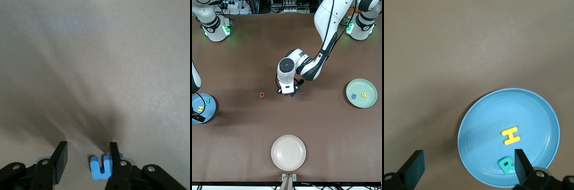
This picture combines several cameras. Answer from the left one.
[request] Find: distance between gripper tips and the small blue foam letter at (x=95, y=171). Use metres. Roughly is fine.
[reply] 0.02 metres
